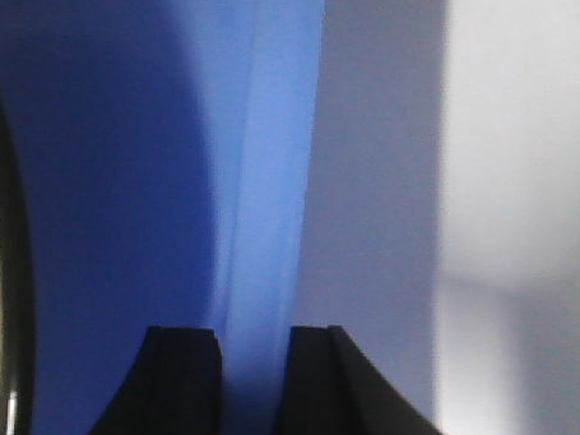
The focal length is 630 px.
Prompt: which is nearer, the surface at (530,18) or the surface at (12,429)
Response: The surface at (12,429)

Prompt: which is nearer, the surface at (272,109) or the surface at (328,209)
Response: The surface at (272,109)

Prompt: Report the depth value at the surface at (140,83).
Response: 183 mm

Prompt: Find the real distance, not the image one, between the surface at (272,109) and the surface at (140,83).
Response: 91 mm

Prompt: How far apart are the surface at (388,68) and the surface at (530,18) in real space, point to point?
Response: 38 mm

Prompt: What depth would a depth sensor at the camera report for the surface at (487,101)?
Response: 169 mm

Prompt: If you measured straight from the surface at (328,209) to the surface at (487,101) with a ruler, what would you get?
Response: 53 mm

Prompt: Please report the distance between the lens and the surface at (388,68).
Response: 182 mm

